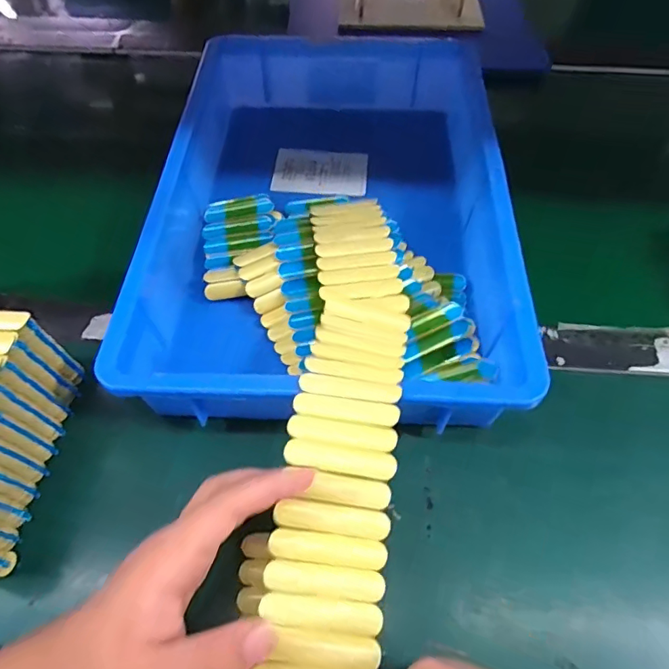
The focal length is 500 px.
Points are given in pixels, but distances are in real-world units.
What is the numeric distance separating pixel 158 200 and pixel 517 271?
28.7 centimetres

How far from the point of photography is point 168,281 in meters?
0.415

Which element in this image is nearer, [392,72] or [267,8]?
[392,72]

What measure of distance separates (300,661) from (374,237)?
0.298m

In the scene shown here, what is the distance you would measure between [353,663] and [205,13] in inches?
49.94

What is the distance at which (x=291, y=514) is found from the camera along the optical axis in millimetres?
275

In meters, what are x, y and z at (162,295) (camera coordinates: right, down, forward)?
(-0.138, -0.031, 0.399)

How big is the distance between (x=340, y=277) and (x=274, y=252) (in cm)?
7.5

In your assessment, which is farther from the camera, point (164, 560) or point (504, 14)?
point (504, 14)

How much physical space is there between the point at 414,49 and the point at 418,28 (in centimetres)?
17.9

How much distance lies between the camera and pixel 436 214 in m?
0.513

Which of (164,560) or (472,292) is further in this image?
(472,292)

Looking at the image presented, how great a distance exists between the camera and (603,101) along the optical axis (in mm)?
1579

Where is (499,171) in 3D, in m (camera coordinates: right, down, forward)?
(0.139, -0.138, 0.422)

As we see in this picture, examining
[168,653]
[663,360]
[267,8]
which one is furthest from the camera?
[267,8]

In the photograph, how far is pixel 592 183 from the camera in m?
1.672

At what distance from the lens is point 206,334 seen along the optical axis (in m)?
0.418

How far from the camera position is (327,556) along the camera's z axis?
0.269 meters

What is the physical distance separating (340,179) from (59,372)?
32.9cm

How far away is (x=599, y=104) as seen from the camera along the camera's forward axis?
1.587m

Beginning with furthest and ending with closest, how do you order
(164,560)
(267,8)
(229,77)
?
(267,8)
(229,77)
(164,560)

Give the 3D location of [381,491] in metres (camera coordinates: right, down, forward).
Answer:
(0.026, 0.087, 0.278)

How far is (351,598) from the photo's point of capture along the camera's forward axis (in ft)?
0.859
